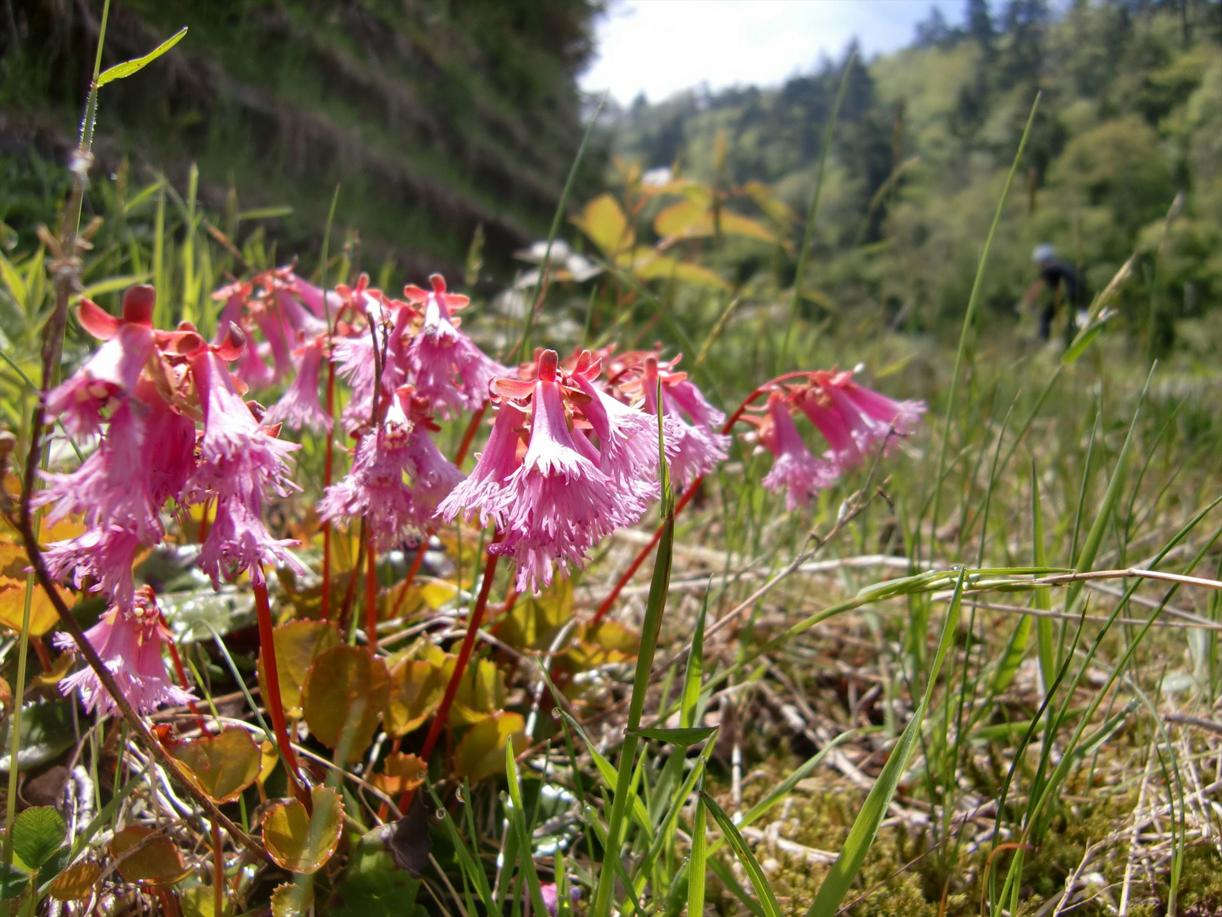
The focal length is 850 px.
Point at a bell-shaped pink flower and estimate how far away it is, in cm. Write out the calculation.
Location: (555, 493)
Edges: (550, 581), (552, 351)
Apparent span = sqrt((552 - 550)^2 + (581 - 351)^2) = 230 px
Physical span: about 3.7 cm
Distance from the camera = focal length * physical span / apparent span = 850 * 3.7 / 230 = 13.7 cm
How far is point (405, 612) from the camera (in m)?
0.231
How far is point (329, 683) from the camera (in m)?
0.162
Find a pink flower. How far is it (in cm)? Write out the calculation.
Location: (237, 473)
Edges: (213, 349), (254, 579)
Apparent span = sqrt((254 - 213)^2 + (579 - 349)^2) = 234 px
Physical span: about 3.5 cm
Distance from the camera = focal length * physical span / apparent span = 850 * 3.5 / 234 = 12.7 cm
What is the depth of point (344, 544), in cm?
22.7
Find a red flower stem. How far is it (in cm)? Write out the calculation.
Location: (457, 666)
Edges: (406, 811), (499, 532)
Apparent span = sqrt((499 - 406)^2 + (811 - 532)^2) = 294 px
Physical span: about 5.7 cm
Distance from the camera = focal length * physical span / apparent span = 850 * 5.7 / 294 = 16.5 cm
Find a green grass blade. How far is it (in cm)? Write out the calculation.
Location: (967, 324)
Edges: (930, 537), (1036, 93)
Apparent span = sqrt((1036 - 930)^2 + (537 - 93)^2) = 456 px
Physical span: about 10.7 cm
Distance from the camera = focal length * physical span / apparent span = 850 * 10.7 / 456 = 19.9 cm
